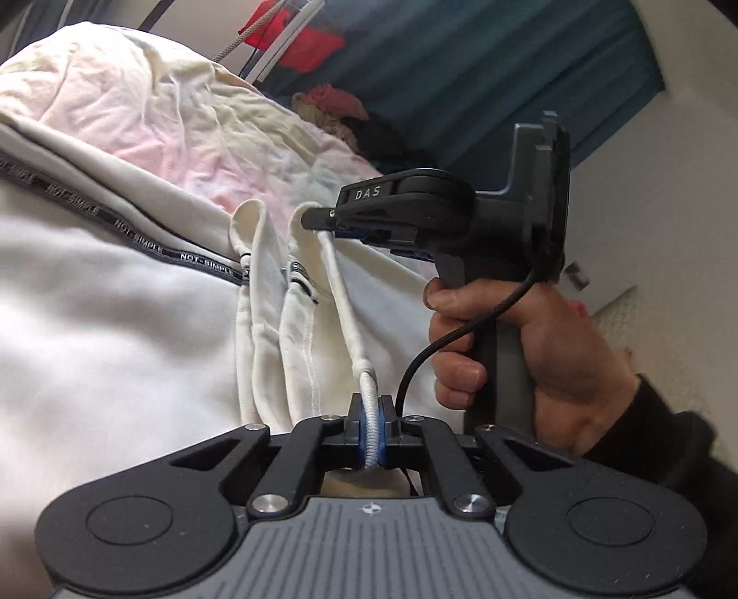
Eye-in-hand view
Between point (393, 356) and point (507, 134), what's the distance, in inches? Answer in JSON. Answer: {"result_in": 75.1}
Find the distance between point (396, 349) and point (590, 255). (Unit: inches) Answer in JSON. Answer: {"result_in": 73.1}
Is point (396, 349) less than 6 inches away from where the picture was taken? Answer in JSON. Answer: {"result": false}
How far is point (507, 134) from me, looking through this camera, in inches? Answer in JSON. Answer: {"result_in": 64.8}
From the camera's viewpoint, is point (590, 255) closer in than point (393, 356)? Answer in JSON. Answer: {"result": false}
